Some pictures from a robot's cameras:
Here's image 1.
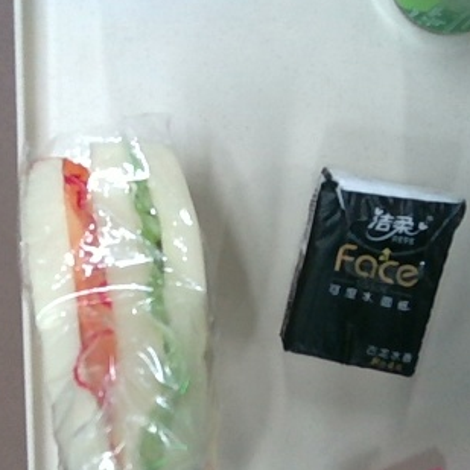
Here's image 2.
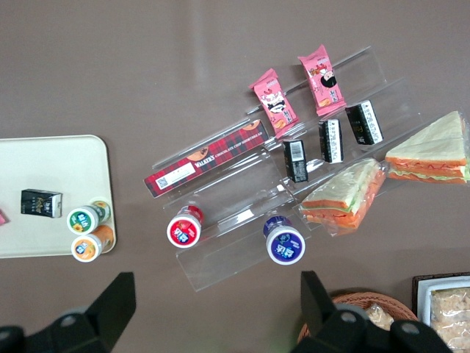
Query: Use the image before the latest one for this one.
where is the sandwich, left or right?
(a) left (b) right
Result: a
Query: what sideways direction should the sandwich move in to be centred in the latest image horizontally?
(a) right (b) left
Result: b
